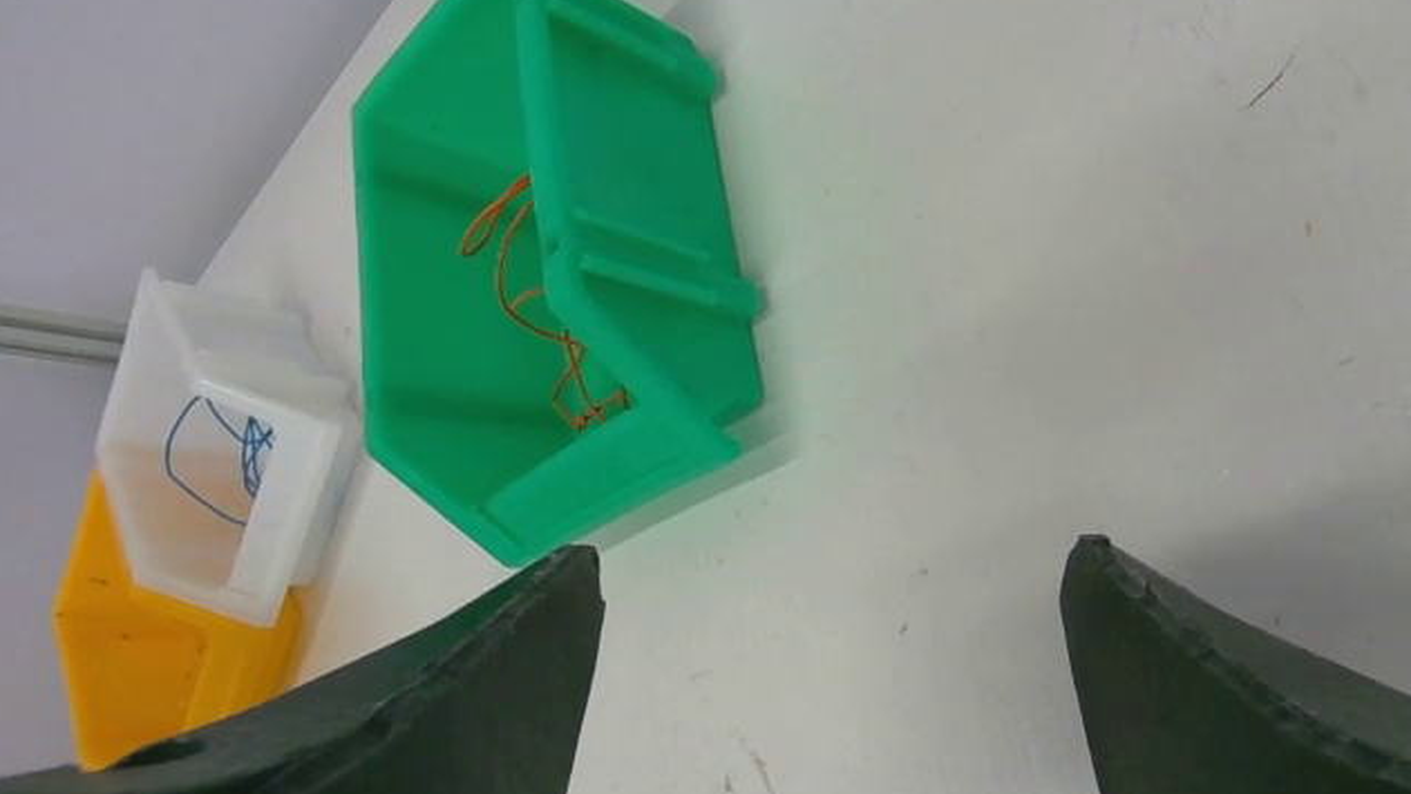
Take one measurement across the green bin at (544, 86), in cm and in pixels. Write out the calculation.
Actual size ≈ 13.6 cm
Edges: (359, 240), (730, 224)
Apparent size = √((730 - 359)² + (240 - 224)²) = 371 px
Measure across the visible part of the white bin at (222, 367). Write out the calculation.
Actual size ≈ 17.4 cm
Edges: (179, 598), (265, 306)
Apparent size = √((265 - 179)² + (598 - 306)²) = 304 px
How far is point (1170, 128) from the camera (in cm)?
23.5
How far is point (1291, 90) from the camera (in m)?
0.216
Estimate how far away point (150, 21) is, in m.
0.567
